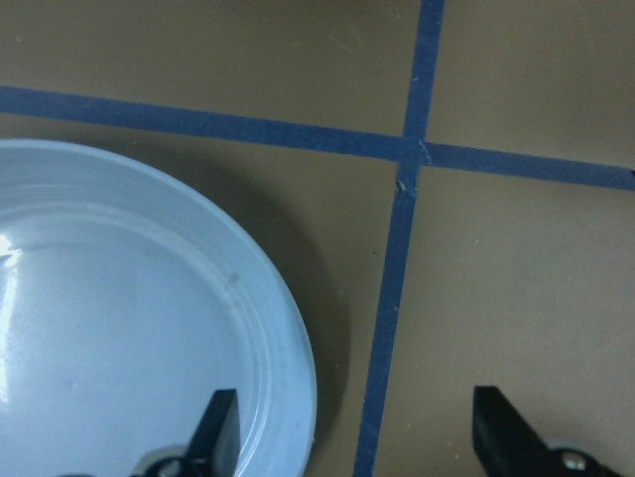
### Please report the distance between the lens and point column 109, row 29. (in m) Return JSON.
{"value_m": 0.174}

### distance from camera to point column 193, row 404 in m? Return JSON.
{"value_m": 0.199}

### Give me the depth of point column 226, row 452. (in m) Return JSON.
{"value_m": 0.129}

